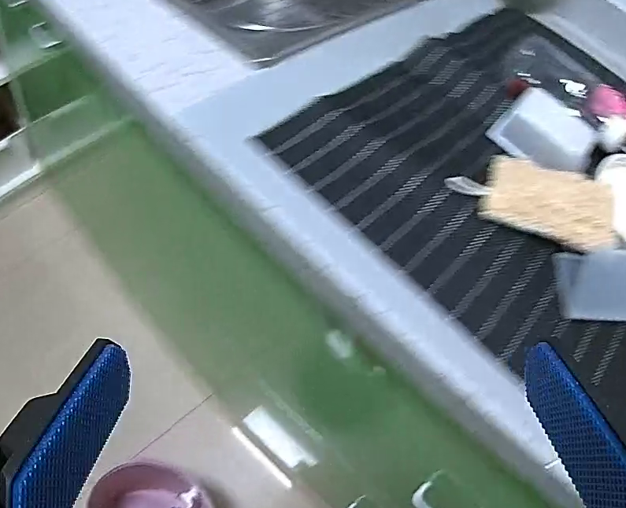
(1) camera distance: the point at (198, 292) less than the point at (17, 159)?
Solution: yes
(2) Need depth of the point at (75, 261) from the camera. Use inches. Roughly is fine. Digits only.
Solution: 46
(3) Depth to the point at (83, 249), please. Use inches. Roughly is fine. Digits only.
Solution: 46
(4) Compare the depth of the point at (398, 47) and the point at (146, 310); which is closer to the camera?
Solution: point at (398, 47)
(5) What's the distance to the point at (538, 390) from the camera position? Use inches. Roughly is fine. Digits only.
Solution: 4
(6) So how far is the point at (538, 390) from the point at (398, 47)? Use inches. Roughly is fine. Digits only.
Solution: 16
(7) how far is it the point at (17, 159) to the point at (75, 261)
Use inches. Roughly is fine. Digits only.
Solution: 13
